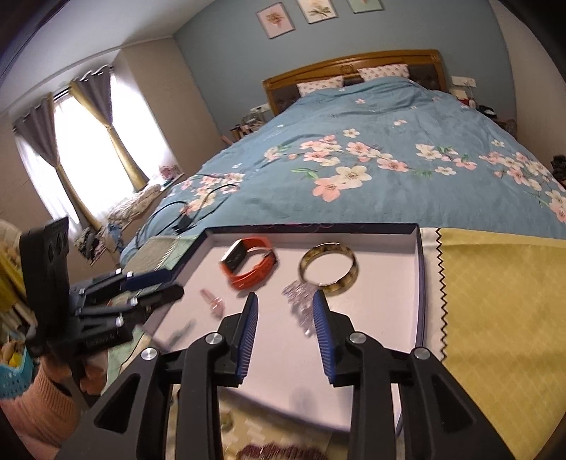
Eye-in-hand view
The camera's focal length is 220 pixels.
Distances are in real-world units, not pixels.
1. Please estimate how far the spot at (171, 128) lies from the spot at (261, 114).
Around 1.09m.
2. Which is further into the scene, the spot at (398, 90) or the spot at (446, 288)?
I think the spot at (398, 90).
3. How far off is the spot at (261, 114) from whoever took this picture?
I'd say 2.21m.
